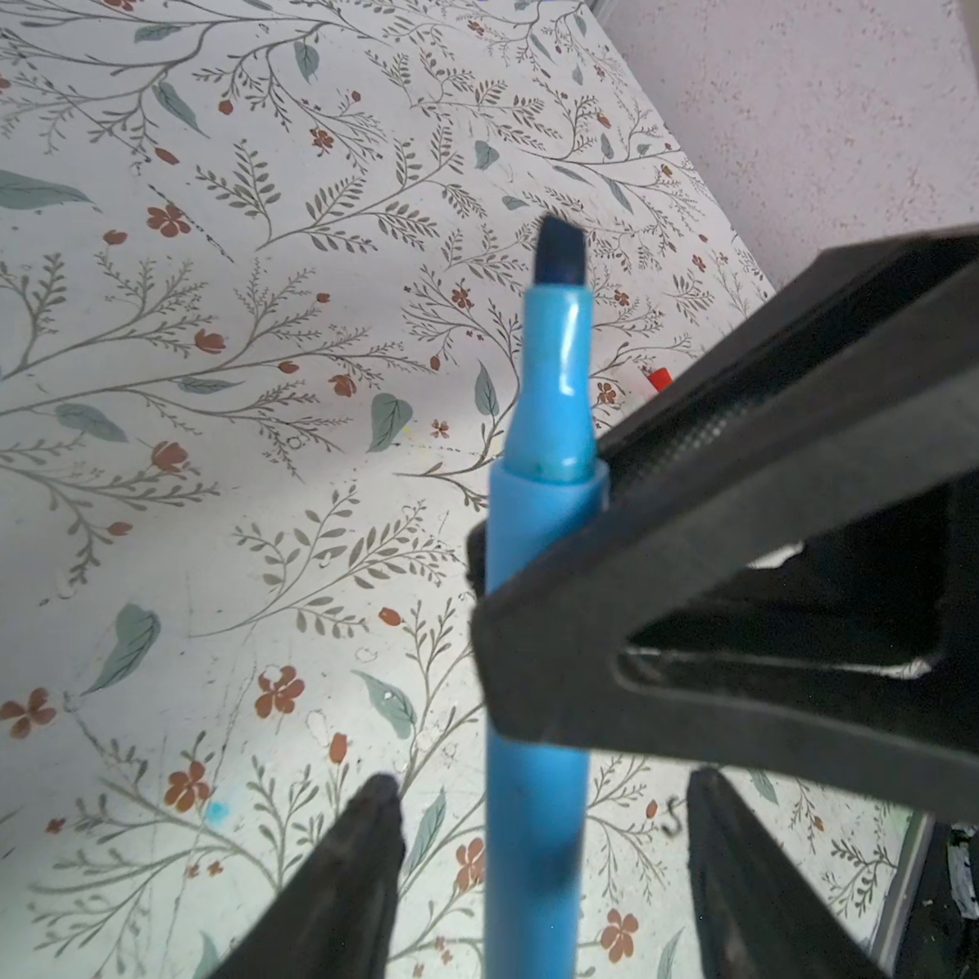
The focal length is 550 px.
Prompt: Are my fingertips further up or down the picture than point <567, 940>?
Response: up

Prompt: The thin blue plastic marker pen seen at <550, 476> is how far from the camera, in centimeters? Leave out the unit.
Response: 7.6

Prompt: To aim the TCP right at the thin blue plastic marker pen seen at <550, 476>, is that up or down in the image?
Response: up

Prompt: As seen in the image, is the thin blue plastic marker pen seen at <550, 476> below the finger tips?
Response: no

